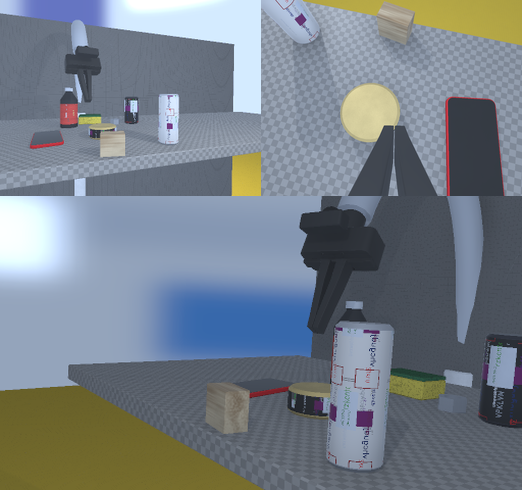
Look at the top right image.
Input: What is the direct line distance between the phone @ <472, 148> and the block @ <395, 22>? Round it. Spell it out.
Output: twenty-two centimetres
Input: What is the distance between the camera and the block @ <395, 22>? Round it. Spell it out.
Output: twenty-four centimetres
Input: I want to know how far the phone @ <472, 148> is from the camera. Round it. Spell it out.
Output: twenty-three centimetres
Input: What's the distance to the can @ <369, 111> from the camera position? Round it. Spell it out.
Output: twenty-two centimetres
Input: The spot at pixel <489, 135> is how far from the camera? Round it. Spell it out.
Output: twenty-four centimetres
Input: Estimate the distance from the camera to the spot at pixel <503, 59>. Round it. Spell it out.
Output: twenty-seven centimetres
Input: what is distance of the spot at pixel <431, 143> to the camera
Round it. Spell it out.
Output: twenty-four centimetres
